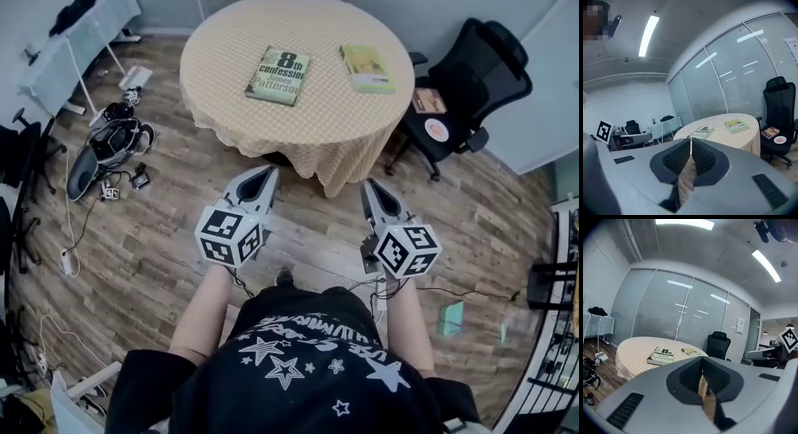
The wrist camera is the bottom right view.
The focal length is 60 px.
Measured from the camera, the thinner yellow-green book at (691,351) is 70.0 centimeters away.
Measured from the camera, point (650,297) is 136.5 centimeters away.
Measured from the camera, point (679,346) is 89.2 centimeters away.
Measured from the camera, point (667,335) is 140.3 centimeters away.
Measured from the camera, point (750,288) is 170.4 centimeters away.
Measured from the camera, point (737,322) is 162.0 centimeters away.
